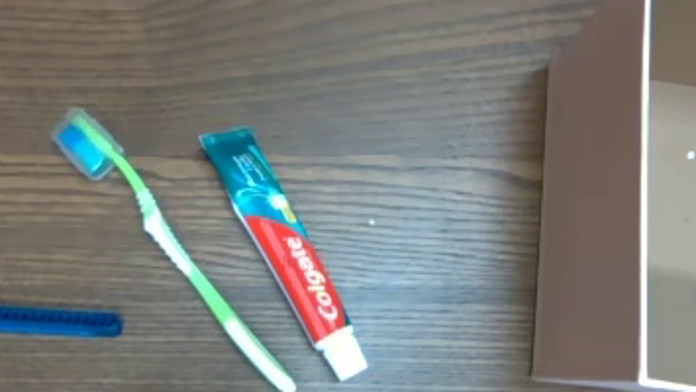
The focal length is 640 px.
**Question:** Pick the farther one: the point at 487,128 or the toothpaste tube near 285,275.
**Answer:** The point at 487,128.

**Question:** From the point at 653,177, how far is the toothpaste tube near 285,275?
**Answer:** 21.7 centimetres.

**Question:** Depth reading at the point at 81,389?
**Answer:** 30.6 centimetres.

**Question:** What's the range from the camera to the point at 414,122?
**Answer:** 36.5 centimetres.

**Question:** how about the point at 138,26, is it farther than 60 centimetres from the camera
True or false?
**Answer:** False.

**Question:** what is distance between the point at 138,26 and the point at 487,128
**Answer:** 20.6 centimetres.

